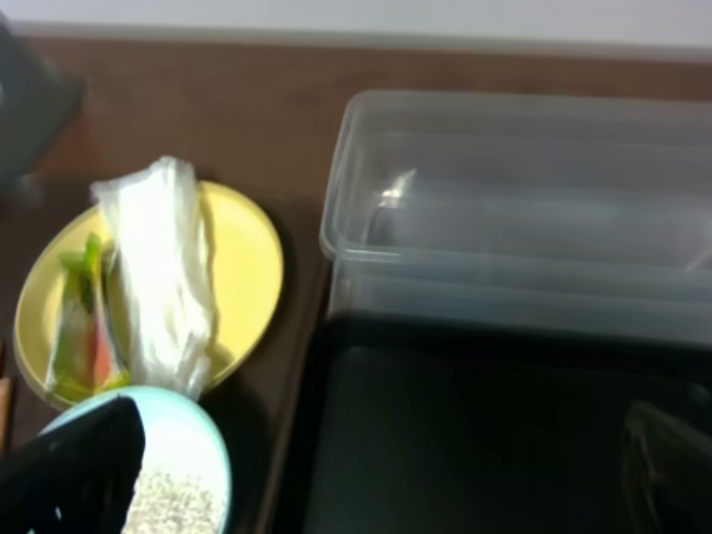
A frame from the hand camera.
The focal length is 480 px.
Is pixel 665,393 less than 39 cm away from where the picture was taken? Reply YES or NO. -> YES
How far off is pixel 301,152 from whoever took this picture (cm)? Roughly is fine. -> 44 cm
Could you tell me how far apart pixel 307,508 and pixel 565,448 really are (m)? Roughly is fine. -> 0.16 m
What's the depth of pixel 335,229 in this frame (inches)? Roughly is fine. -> 10 in
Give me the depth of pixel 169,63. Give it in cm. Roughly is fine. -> 52 cm
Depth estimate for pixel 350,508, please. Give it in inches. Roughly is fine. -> 11 in
